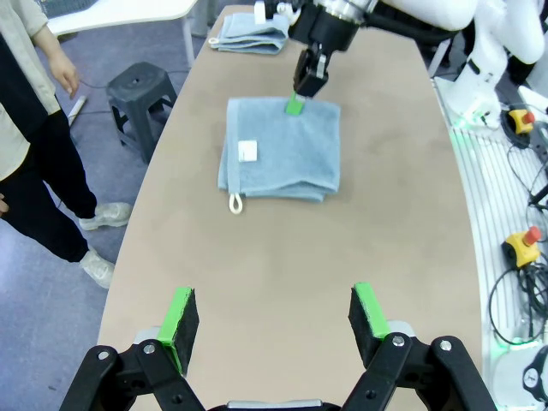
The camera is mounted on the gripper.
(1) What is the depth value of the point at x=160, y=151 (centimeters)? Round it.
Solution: It's about 54 centimeters away.
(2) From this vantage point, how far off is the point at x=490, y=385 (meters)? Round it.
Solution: The depth is 0.47 meters.
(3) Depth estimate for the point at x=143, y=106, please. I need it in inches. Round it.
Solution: Its depth is about 51 inches.
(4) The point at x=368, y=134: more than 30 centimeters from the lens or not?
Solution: Yes
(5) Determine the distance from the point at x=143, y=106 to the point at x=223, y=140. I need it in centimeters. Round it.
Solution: ~97 centimeters
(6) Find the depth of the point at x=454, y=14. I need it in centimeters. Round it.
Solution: The depth is 30 centimeters.
